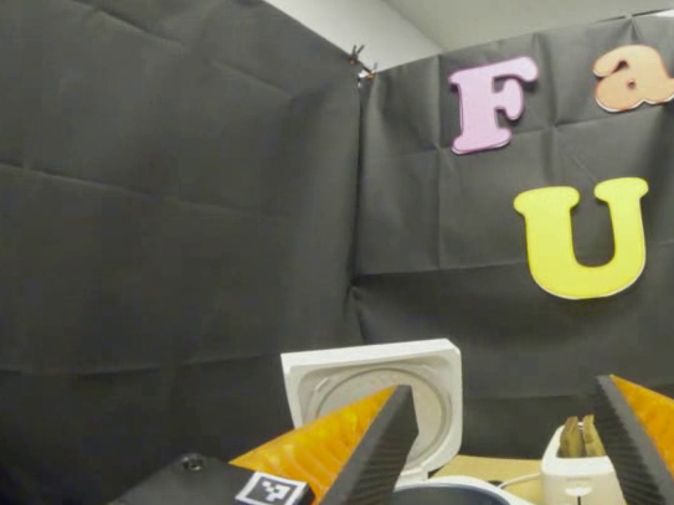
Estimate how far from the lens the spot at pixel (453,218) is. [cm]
Roughly 111.8 cm from the viewpoint.

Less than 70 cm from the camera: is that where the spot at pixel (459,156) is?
nope

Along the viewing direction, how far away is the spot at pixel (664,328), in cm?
The spot at pixel (664,328) sits about 67.9 cm away.

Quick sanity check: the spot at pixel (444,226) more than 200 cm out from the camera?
nope

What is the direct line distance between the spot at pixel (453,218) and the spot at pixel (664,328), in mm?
Just about 686 mm.

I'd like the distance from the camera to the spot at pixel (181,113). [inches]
Close to 36.5 in.

